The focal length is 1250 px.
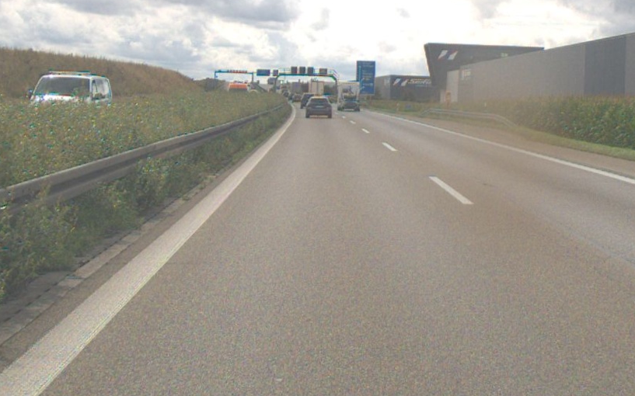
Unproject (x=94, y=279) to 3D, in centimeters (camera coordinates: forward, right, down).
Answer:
(1088, -190, 65)

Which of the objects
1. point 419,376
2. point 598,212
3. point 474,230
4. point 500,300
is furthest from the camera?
point 598,212

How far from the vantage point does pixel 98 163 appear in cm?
1384

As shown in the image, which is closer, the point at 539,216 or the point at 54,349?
the point at 54,349

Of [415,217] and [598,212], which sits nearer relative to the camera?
[415,217]

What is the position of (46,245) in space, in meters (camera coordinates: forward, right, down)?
(10.16, -2.17, 0.36)

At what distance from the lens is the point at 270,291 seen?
1013 centimetres

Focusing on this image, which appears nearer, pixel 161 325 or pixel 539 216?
pixel 161 325

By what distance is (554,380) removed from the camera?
7.07 metres

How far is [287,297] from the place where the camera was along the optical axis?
9.85m

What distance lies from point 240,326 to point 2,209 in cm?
239

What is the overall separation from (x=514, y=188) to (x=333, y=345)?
14.4 metres

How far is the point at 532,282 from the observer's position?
10560 millimetres

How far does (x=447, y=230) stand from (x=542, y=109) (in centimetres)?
5835

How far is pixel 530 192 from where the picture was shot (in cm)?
2082

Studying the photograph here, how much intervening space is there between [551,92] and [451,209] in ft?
175

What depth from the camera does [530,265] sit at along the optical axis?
11.5 meters

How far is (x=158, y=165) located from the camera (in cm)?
1684

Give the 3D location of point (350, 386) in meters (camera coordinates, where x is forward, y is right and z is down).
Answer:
(6.80, 0.18, 0.95)

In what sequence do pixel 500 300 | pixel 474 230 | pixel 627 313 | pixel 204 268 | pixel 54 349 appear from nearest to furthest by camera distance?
pixel 54 349 → pixel 627 313 → pixel 500 300 → pixel 204 268 → pixel 474 230

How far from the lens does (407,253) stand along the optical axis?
12.7m

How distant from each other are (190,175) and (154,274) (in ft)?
36.5

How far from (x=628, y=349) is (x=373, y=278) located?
3.38m
